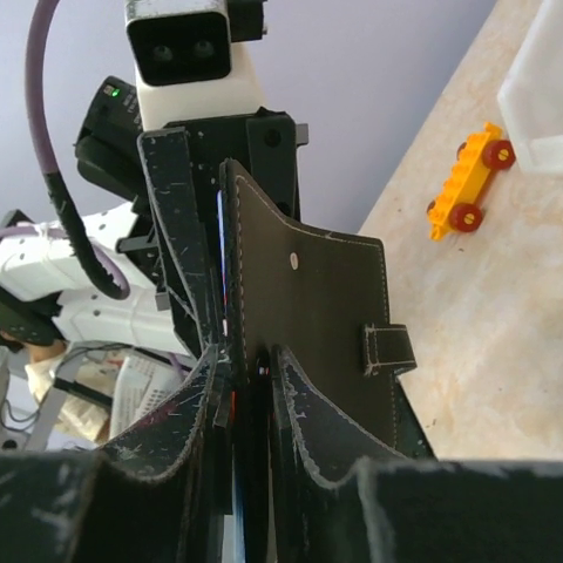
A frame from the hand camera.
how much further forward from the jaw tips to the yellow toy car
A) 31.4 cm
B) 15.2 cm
A
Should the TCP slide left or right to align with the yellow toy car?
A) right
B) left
A
